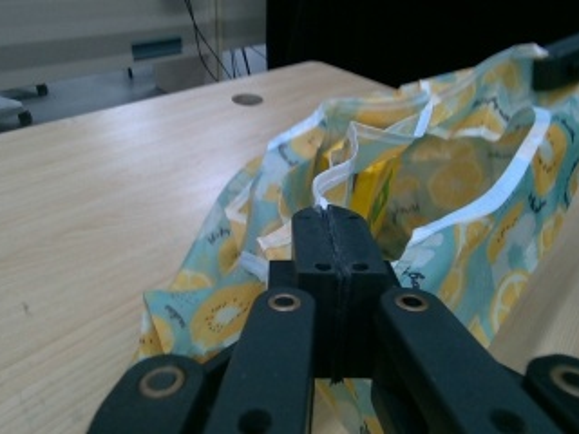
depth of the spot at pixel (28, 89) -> 1940 millimeters
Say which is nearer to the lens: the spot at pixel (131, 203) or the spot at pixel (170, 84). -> the spot at pixel (131, 203)
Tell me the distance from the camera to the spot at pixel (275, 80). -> 698 millimeters
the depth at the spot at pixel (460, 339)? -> 62 millimeters
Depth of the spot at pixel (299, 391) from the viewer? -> 51 millimeters
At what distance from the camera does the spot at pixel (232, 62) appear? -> 1857 millimeters
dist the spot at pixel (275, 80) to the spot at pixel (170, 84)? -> 1590 millimeters
